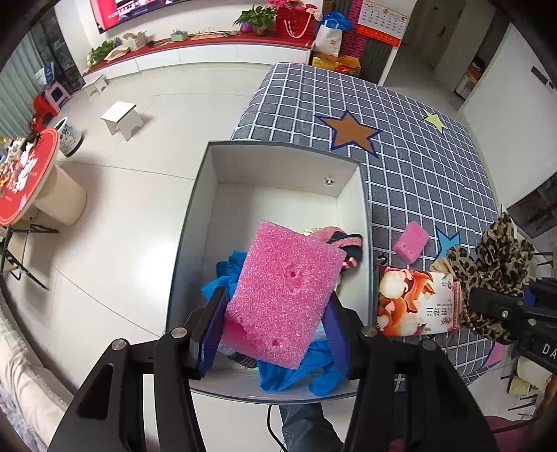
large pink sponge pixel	[285, 296]
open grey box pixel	[278, 163]
